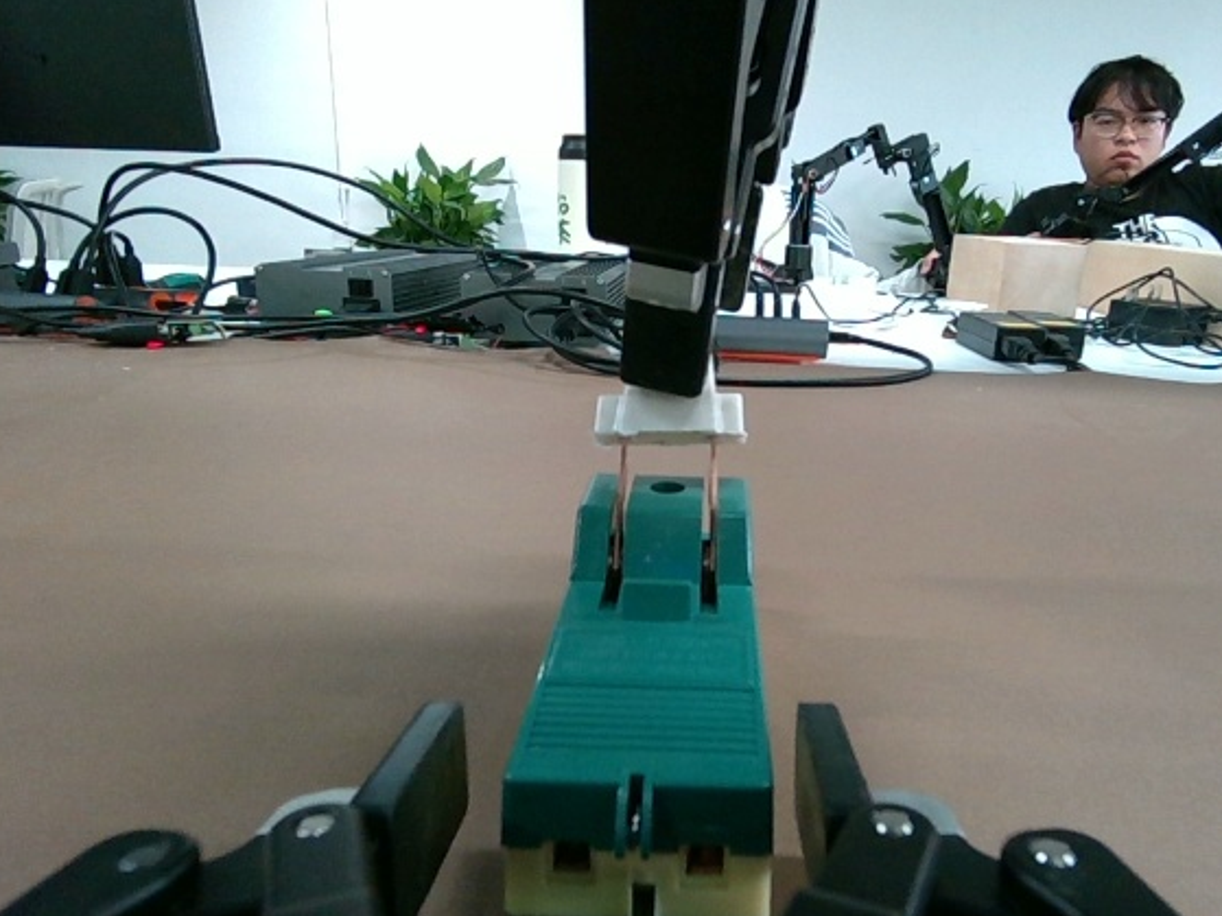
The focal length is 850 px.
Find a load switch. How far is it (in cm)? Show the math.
Location: (648, 687)
Edges: (530, 702), (766, 702)
Span in the image = 766 - 530 = 236 px
Physical span ≈ 4.2 cm
Distance = focal length × physical span / span in the image = 850 × 4.2 / 236 = 15.1 cm
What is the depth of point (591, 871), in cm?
13.5
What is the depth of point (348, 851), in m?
0.11
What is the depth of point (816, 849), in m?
0.13
